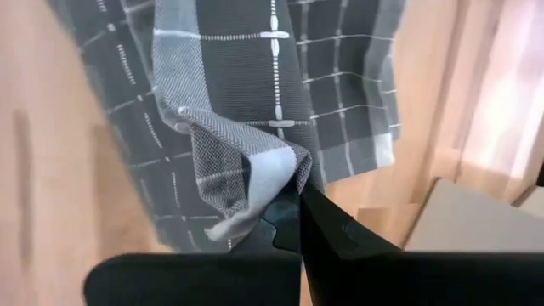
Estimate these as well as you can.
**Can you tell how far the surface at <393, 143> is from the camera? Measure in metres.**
0.304 metres

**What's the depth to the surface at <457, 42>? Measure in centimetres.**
29.2 centimetres

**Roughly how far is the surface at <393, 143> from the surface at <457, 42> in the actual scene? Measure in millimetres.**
126 millimetres

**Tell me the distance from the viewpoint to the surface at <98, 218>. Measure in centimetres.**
24.3 centimetres

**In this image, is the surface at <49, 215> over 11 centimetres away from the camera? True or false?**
true

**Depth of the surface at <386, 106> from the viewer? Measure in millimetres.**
282 millimetres

